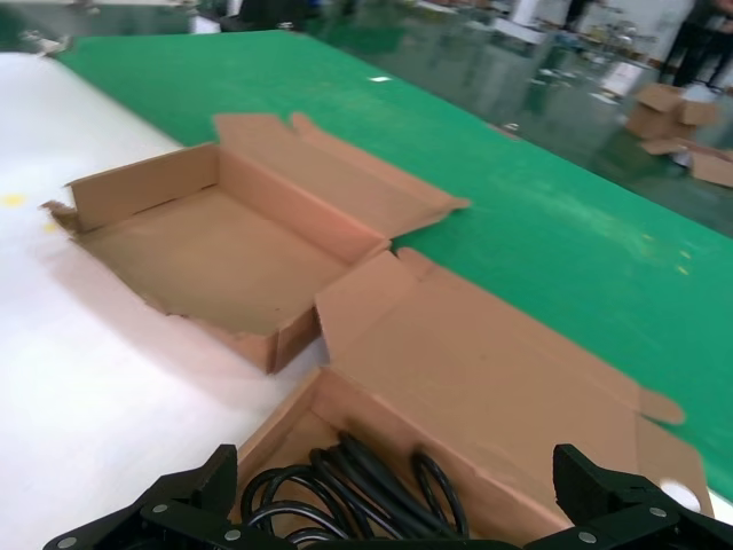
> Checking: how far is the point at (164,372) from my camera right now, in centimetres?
34.2 cm.
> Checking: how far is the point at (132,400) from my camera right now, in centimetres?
31.9 cm.
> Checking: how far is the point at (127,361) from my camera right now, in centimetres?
34.2 cm.
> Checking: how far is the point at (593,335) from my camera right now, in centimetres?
47.6 cm.
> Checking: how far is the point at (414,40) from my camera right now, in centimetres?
413.4 cm.
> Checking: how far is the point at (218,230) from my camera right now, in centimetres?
47.9 cm.
